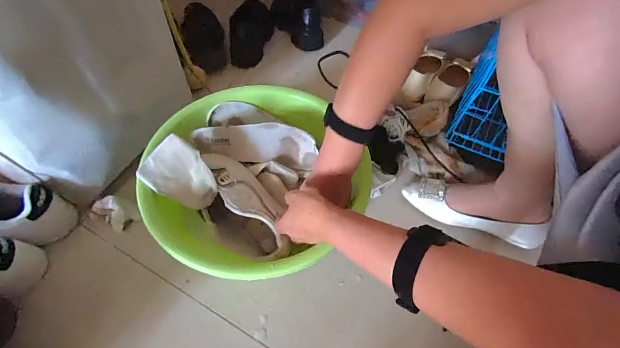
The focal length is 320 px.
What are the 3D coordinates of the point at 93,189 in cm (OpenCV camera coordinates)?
(-40.0, 2.9, 60.0)

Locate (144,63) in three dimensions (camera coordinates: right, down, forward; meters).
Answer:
(-0.307, -0.205, 0.601)

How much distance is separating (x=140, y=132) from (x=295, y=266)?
1.372 ft

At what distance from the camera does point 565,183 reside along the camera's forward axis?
0.31 meters

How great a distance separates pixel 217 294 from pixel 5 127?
0.39 m

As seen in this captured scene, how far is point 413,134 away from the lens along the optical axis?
2.311ft

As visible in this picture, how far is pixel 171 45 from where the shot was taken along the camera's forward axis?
26.27 inches

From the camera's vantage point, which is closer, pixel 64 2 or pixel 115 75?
pixel 64 2

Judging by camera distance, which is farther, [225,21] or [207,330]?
[225,21]

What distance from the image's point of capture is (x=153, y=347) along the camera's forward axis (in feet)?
1.63

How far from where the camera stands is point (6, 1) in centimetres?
37.6

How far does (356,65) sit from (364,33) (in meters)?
0.03

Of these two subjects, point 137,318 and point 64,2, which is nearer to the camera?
point 64,2

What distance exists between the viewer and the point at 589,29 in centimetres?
27.3

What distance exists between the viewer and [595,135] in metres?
0.31

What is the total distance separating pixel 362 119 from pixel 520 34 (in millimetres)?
185

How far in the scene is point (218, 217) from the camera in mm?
541

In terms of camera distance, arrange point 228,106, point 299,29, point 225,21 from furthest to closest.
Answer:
point 225,21 → point 299,29 → point 228,106

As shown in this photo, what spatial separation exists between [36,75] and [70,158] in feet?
0.51

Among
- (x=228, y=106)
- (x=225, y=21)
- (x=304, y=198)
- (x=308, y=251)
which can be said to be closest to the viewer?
(x=304, y=198)

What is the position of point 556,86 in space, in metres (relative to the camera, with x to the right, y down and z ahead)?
(0.237, -0.084, 0.312)

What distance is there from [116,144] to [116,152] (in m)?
0.02

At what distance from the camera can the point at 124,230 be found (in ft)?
1.95
